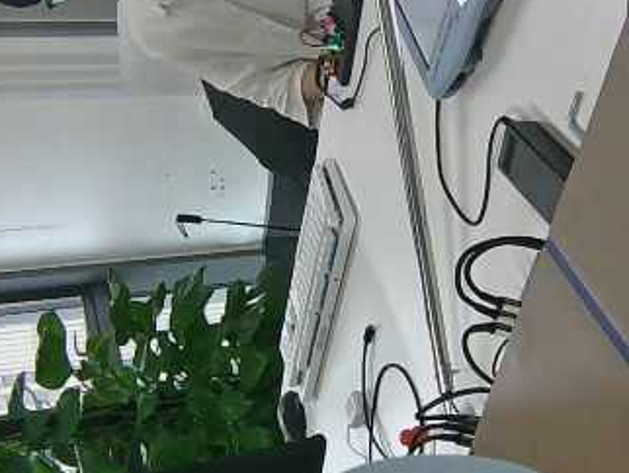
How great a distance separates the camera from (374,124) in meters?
1.15

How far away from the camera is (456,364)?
951 mm

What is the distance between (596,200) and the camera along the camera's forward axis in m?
0.58

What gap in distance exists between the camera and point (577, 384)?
2.035 feet

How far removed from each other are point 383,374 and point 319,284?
0.21 metres

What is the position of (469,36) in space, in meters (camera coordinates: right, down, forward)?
(0.143, -0.184, 0.841)

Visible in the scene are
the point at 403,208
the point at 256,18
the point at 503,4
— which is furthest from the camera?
the point at 256,18

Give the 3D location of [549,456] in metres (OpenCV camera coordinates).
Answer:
(0.176, 0.165, 0.663)

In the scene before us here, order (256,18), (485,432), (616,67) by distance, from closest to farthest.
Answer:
(616,67) → (485,432) → (256,18)

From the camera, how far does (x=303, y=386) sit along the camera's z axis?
1548mm

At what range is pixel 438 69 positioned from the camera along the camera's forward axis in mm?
904

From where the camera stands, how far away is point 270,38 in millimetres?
1648

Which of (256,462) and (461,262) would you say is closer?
(461,262)

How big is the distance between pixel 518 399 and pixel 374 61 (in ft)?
1.83

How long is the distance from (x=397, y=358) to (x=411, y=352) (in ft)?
0.16

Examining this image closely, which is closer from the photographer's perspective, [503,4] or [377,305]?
[503,4]

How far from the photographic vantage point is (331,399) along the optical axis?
4.699 feet

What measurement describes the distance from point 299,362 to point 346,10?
0.60 m

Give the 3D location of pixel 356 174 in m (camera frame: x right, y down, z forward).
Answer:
(0.057, -0.083, 1.235)

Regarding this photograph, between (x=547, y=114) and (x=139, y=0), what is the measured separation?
1.04m

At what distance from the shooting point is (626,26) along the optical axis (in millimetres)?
540

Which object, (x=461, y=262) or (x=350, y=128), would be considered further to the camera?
(x=350, y=128)

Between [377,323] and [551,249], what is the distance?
585mm
